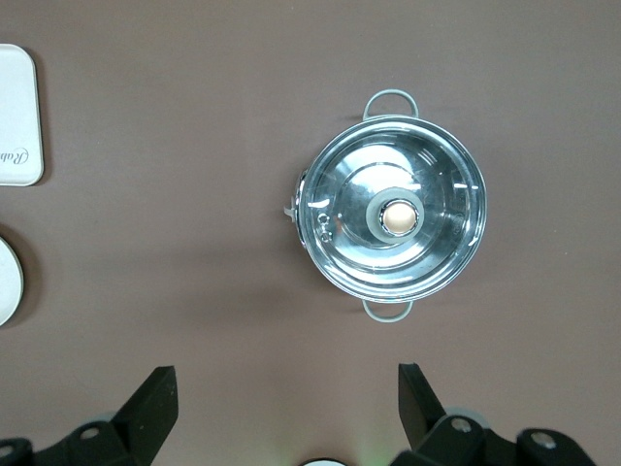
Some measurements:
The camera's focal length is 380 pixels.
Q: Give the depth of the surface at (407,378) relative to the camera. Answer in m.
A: 0.136 metres.
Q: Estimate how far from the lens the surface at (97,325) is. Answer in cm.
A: 65.9 centimetres.
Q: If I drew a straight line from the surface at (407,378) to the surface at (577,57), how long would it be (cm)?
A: 65.3 centimetres.
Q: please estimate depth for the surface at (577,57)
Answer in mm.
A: 567 millimetres.
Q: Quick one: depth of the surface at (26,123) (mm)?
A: 605 millimetres.
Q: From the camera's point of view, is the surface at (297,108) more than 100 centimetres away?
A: No.
